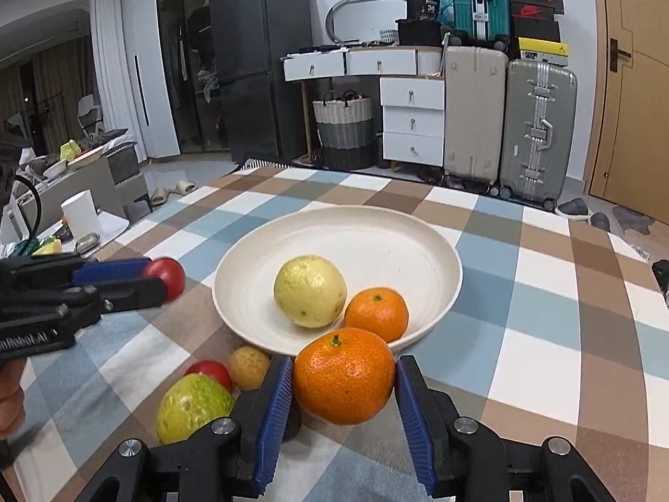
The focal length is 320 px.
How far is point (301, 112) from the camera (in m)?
2.168
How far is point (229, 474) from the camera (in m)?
0.063
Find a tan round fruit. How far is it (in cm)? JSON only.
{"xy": [248, 365], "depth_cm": 17.7}
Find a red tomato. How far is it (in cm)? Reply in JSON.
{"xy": [166, 269], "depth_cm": 18.0}
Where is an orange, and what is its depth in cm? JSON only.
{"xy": [343, 373], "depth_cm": 10.9}
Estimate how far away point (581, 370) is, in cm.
17.8
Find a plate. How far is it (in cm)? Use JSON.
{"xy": [378, 248], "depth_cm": 30.7}
